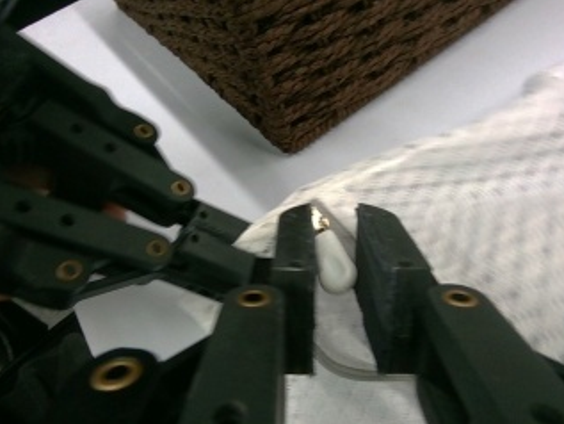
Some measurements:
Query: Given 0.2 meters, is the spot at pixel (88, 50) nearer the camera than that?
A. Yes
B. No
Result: B
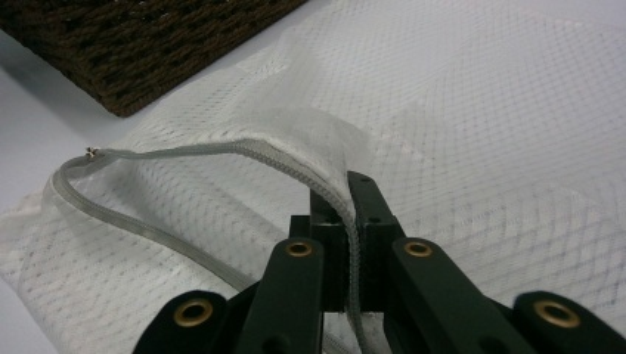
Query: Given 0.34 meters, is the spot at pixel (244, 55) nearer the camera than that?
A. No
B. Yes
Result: B
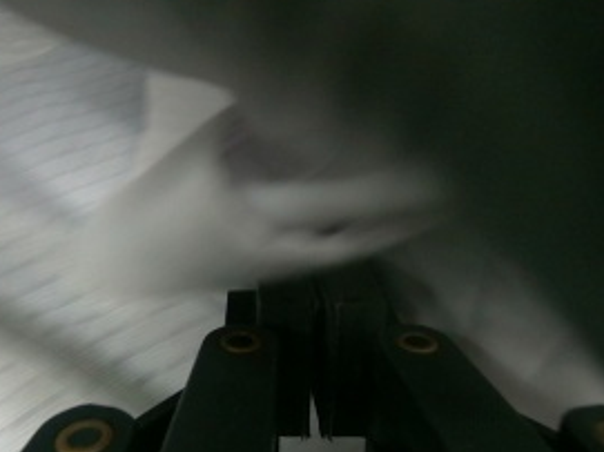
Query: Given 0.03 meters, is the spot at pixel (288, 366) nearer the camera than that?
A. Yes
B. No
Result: B
